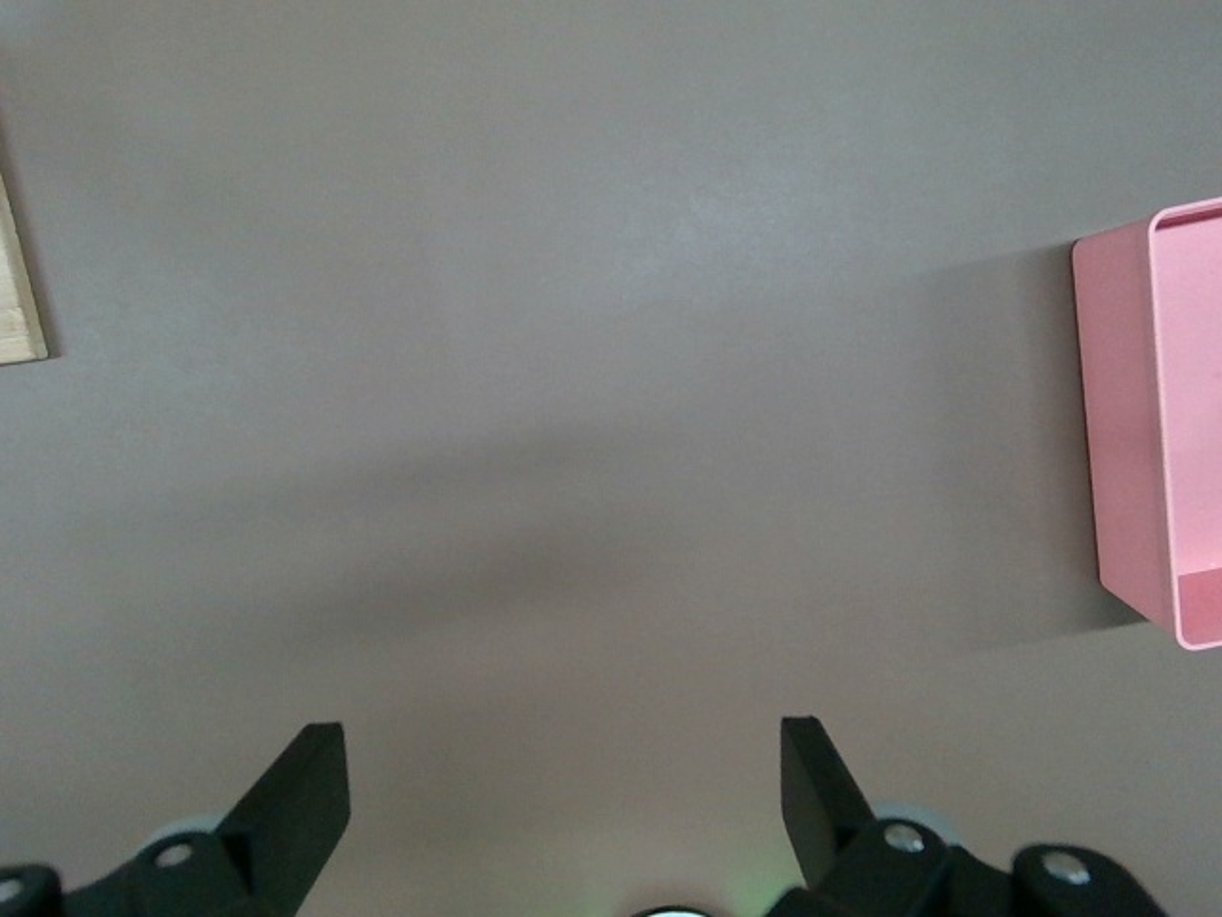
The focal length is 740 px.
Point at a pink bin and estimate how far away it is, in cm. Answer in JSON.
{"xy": [1148, 277], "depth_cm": 50.8}
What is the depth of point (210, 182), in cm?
57.7
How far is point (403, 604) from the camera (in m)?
0.641
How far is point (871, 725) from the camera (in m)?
0.663
